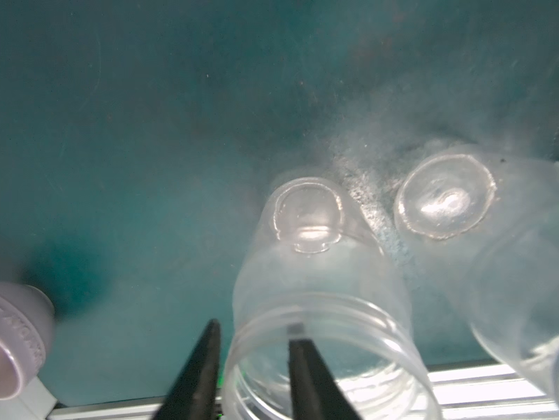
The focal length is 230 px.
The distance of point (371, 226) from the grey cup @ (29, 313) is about 0.327 meters.
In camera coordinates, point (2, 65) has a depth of 0.157 meters.
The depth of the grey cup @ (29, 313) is 0.209 meters.
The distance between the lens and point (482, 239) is 0.184 meters.
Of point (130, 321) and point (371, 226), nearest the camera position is point (371, 226).
